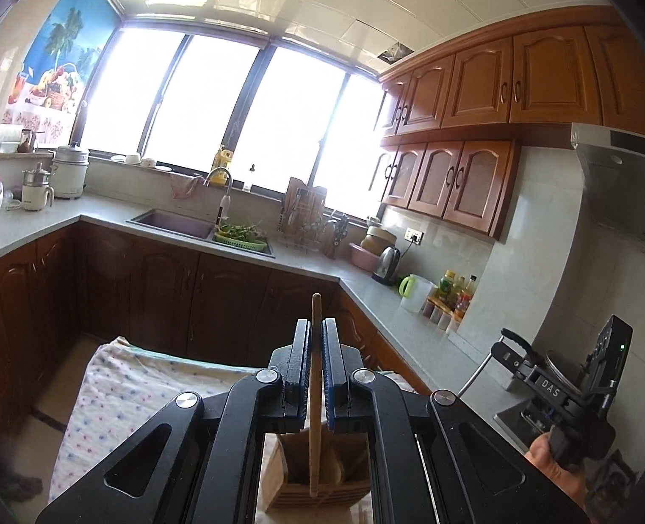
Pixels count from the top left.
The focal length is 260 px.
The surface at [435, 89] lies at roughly 109.9 centimeters from the camera.
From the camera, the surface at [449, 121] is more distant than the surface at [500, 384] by 30.6 centimeters.
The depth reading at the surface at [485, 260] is 113.3 centimeters.
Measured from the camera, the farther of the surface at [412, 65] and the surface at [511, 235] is the surface at [412, 65].
